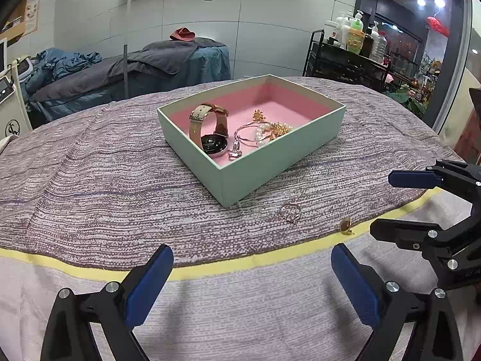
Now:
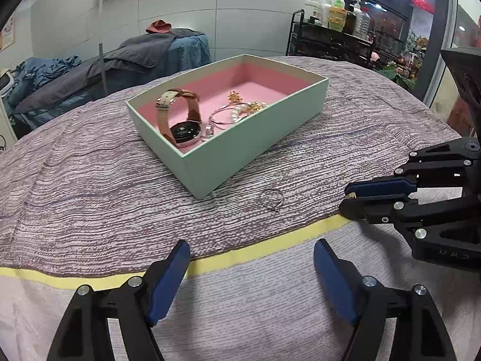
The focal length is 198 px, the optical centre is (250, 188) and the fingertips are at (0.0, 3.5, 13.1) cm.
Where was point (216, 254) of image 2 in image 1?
[240, 257]
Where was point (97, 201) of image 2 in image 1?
[124, 200]
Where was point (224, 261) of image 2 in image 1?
[247, 263]
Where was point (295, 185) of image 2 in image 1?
[311, 202]
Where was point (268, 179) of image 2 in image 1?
[288, 195]
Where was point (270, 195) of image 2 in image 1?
[289, 209]
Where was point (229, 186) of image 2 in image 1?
[252, 198]
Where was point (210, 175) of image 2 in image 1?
[238, 187]
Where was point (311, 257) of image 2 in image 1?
[322, 264]
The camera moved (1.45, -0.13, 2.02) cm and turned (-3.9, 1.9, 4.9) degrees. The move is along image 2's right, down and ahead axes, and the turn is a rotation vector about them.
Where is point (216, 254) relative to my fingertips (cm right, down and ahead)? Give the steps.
In image 1: (240, 257)
Lens distortion: small
Corrected for the turn = (240, 257) rotated by (3.9, -1.9, -4.9) degrees = (239, 243)
Shift in x = 239 - 216 = 23 px
Pixels from centre = 239 - 250 = -11 px
Depth = (focal length * move right - pixels from centre * move ahead) / shift = (198 * 1.45 - (-11) * 2.02) / 23 = (287.1 - (-22.22)) / 23 = 309.32 / 23 = 13.4 cm
Right of the camera: about -2.4 cm
Down from the camera: about 4.7 cm
Offset = (right, down, depth) - fingertips = (-2.4, 4.7, 13.4) - (0.0, 3.5, 13.1) = (-2.4, 1.2, 0.3) cm
If I closed now, would that point be between the fingertips? maybe
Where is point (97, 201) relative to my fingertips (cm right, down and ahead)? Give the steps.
In image 1: (124, 200)
Lens distortion: too large to triangulate
Estimated depth: about 14.9 cm
Right of the camera: about -14.8 cm
Down from the camera: about 1.3 cm
Offset = (right, down, depth) - fingertips = (-14.8, 1.3, 14.9) - (0.0, 3.5, 13.1) = (-14.8, -2.2, 1.8) cm
If I closed now, would that point be between the fingertips? no
